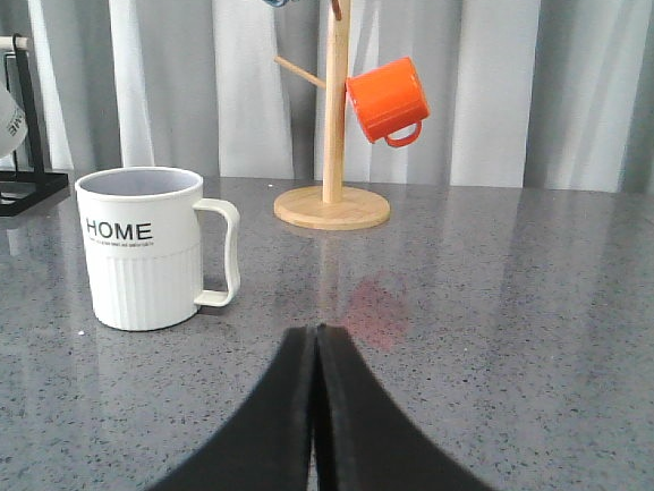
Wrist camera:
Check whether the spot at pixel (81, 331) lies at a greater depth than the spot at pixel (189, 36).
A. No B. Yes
A
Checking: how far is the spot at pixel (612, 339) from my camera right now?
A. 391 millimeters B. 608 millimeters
A
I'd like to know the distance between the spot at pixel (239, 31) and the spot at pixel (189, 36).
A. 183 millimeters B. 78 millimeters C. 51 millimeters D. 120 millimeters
B
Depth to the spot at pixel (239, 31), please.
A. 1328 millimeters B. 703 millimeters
B
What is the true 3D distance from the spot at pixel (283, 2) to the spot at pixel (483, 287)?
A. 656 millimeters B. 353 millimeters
B
